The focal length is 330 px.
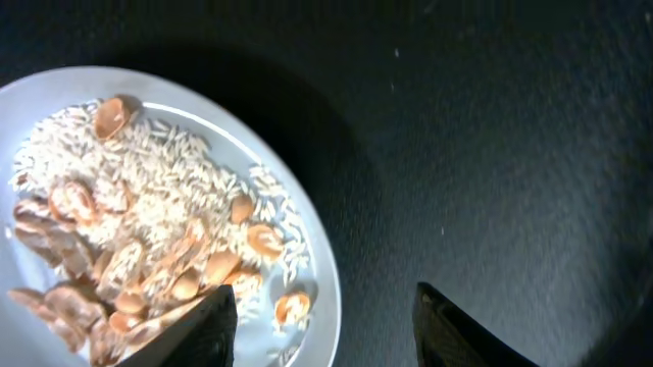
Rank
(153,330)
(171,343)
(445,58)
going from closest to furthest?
(171,343)
(445,58)
(153,330)

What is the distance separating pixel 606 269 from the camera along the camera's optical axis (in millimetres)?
139

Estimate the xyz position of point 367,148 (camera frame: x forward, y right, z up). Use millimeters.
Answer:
(140, 17, 15)

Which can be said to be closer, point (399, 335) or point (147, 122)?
point (147, 122)

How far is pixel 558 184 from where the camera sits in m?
0.134

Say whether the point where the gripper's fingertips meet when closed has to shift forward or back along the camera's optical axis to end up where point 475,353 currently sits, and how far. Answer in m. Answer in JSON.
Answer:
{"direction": "back", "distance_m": 0.037}

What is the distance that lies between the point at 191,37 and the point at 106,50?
0.040 meters

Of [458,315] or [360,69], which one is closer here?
[458,315]

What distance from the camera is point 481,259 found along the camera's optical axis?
14.5 centimetres

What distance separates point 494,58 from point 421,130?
0.038 metres

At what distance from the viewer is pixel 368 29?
0.129 metres

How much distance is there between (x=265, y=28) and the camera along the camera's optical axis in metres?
0.134

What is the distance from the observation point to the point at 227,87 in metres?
0.141

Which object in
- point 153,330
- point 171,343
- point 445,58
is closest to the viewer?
point 171,343

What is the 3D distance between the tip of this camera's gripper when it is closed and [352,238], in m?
0.057

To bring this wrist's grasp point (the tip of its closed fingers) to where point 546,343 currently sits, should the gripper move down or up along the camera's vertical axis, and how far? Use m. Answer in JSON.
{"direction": "down", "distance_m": 0.039}

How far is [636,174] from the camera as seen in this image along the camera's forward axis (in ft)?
0.423

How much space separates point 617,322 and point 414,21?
155 millimetres

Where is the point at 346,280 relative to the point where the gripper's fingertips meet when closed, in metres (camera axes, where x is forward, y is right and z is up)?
(0.060, 0.010, -0.012)

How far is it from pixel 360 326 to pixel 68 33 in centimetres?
18.8

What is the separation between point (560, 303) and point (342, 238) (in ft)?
0.331

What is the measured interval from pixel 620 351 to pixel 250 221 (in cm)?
17.1

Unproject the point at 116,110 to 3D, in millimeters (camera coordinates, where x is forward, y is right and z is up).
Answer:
(134, -86, 30)

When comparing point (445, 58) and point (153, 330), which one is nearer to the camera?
point (445, 58)

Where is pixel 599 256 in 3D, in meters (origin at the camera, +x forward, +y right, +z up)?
(0.138, 0.115, -0.031)

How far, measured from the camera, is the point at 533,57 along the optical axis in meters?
0.124

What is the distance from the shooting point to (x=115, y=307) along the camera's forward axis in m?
0.150
